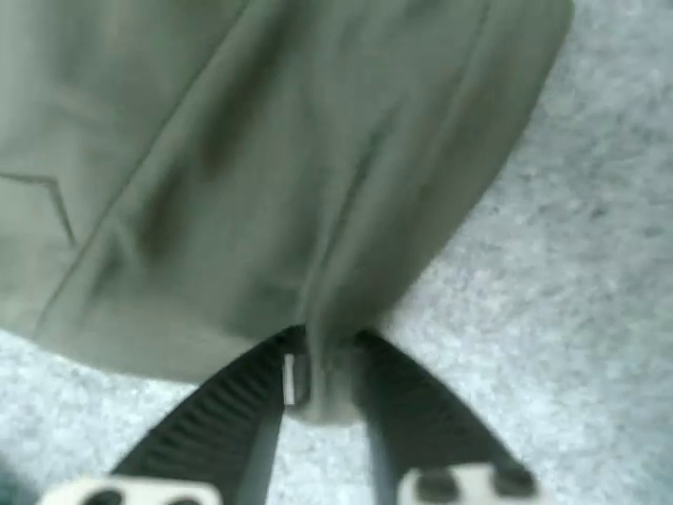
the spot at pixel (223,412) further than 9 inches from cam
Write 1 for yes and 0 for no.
0
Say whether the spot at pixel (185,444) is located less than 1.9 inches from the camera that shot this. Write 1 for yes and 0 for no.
0
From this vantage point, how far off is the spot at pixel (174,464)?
About 3.3 inches.
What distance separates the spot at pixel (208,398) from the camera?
Approximately 3.9 inches.
